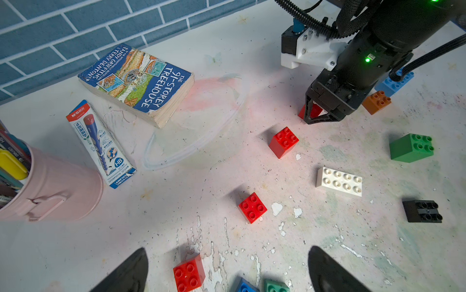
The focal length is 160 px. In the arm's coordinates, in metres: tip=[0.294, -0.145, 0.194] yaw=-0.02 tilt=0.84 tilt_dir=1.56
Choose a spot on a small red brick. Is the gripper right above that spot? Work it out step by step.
Small red brick: pixel (251, 206)
Spot straight below the gripper: (228, 233)
Offset right in the picture ~ 0.034 m
Offset up in the picture ~ 0.037 m
Picture right, in the arm's axes = (cos(yaw), sin(yaw)) = (cos(-0.02), sin(-0.02)) = (1.000, -0.020)
Picture up, in the arm's axes = (-sin(yaw), cos(yaw)) = (0.020, 1.000)
Move = offset right * picture right + offset up * picture up = 0.034 * (1.000, -0.020) + 0.037 * (0.020, 1.000) = (0.035, 0.036) m
New position = tip + move = (0.294, -0.145) + (0.035, 0.036) = (0.329, -0.109) m
Distance to move = sqrt(0.035**2 + 0.036**2) = 0.050 m
Lined up (within 0.02 m)? 0.050 >= 0.02, so no
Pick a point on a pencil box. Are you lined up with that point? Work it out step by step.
Pencil box: pixel (117, 169)
Spot straight below the gripper: (228, 233)
Offset right in the picture ~ -0.201 m
Offset up in the picture ~ 0.099 m
Picture right, in the arm's axes = (cos(yaw), sin(yaw)) = (cos(-0.02), sin(-0.02)) = (1.000, -0.020)
Picture up, in the arm's axes = (-sin(yaw), cos(yaw)) = (0.020, 1.000)
Move = offset right * picture right + offset up * picture up = -0.201 * (1.000, -0.020) + 0.099 * (0.020, 1.000) = (-0.199, 0.103) m
New position = tip + move = (0.294, -0.145) + (-0.199, 0.103) = (0.095, -0.042) m
Distance to move = sqrt((-0.199)**2 + 0.103**2) = 0.224 m
Lined up (within 0.02 m)? 0.224 >= 0.02, so no
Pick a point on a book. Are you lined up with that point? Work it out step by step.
Book: pixel (130, 77)
Spot straight below the gripper: (228, 233)
Offset right in the picture ~ -0.205 m
Offset up in the picture ~ 0.279 m
Picture right, in the arm's axes = (cos(yaw), sin(yaw)) = (cos(-0.02), sin(-0.02)) = (1.000, -0.020)
Picture up, in the arm's axes = (-sin(yaw), cos(yaw)) = (0.020, 1.000)
Move = offset right * picture right + offset up * picture up = -0.205 * (1.000, -0.020) + 0.279 * (0.020, 1.000) = (-0.199, 0.283) m
New position = tip + move = (0.294, -0.145) + (-0.199, 0.283) = (0.095, 0.138) m
Distance to move = sqrt((-0.199)**2 + 0.283**2) = 0.346 m
Lined up (within 0.02 m)? 0.346 >= 0.02, so no
